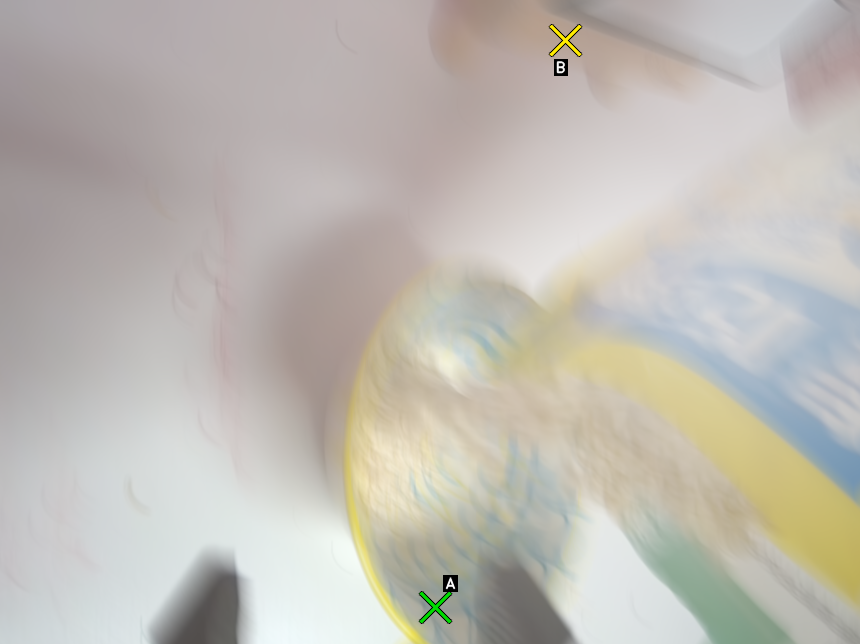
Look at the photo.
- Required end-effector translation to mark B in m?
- Roughly 0.097 meters right, 0.058 meters up and 0.225 meters forward.
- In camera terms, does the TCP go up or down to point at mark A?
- Looks like down.
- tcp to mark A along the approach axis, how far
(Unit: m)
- Estimated 0.056 meters.
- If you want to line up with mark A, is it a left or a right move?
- Hmm, right.
